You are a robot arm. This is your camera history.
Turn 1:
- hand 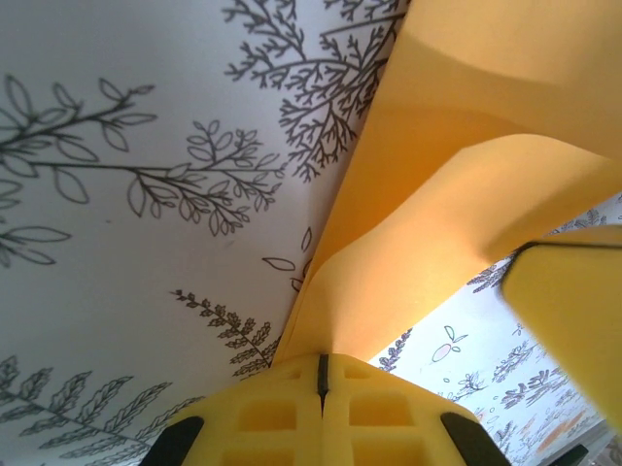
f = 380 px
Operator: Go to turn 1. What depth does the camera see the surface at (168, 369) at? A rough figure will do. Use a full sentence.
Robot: Seen from the camera, the surface at (168, 369) lies at a depth of 3 inches.
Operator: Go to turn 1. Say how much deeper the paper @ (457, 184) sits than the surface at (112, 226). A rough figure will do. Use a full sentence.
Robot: How much farther the paper @ (457, 184) is than the surface at (112, 226) from the camera: 1 inch.
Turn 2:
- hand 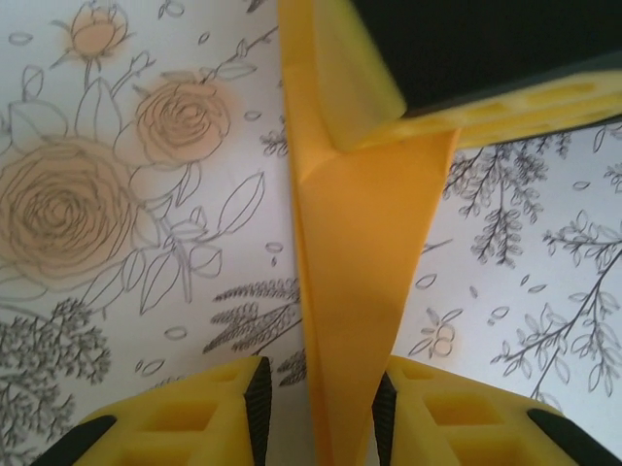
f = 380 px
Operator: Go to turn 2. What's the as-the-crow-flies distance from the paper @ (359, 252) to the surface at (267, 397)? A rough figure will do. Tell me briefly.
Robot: Straight-line distance, the paper @ (359, 252) to the surface at (267, 397): 2 inches.
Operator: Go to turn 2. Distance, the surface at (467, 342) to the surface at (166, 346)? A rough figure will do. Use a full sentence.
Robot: Going straight from the surface at (467, 342) to the surface at (166, 346) covers 3 inches.
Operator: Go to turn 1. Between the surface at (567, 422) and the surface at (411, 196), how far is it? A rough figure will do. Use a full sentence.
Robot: A straight line from the surface at (411, 196) to the surface at (567, 422) would be 15 inches long.
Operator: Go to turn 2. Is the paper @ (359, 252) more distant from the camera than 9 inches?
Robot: no
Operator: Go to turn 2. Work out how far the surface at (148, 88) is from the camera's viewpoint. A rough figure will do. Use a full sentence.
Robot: From where the picture was taken, the surface at (148, 88) is about 4 inches away.
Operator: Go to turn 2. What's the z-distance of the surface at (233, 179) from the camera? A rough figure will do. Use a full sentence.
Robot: The range from the camera to the surface at (233, 179) is 4 inches.
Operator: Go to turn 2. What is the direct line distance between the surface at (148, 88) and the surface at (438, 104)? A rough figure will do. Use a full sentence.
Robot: The distance separating the surface at (148, 88) and the surface at (438, 104) is roughly 4 inches.
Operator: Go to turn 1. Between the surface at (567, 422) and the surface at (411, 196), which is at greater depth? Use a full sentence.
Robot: Comparing the surface at (567, 422) with the surface at (411, 196), the object at greater depth is the surface at (567, 422).
